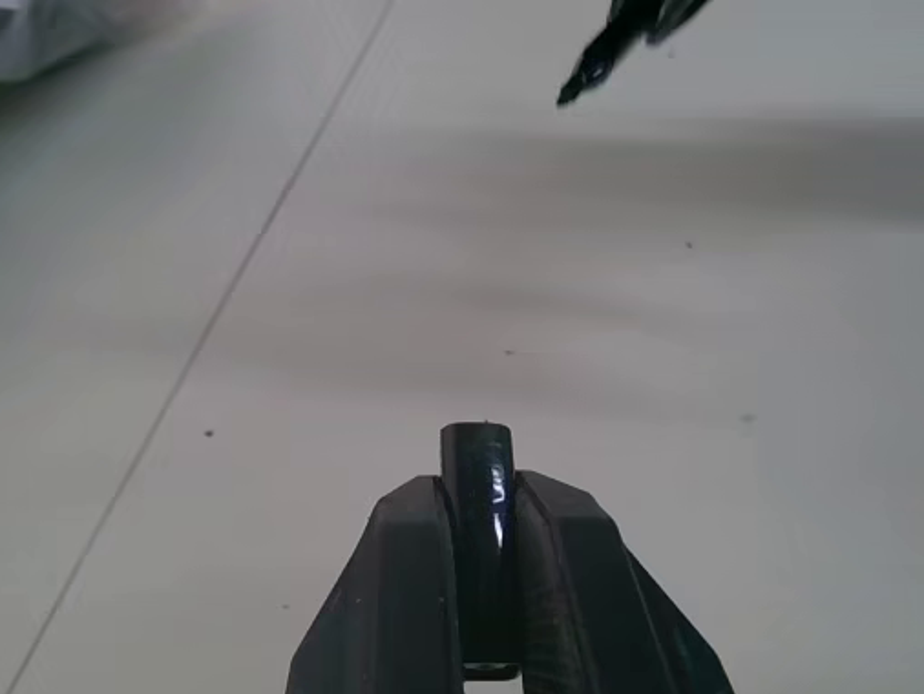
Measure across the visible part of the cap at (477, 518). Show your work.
Physical size: about 3.2 cm
Edges: (475, 422), (483, 679)
Size in the image = sqrt((483 - 475)^2 + (679 - 422)^2) = 257 px
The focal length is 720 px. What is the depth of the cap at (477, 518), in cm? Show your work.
Distance = focal length * physical size / size in the image = 720 * 3.2 / 257 = 9.0 cm
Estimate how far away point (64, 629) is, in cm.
21.6
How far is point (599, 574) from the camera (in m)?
0.070
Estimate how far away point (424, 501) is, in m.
0.085
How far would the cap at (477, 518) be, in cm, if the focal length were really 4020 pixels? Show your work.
Distance = focal length * physical size / size in the image = 4020 * 3.2 / 257 = 50.1 cm
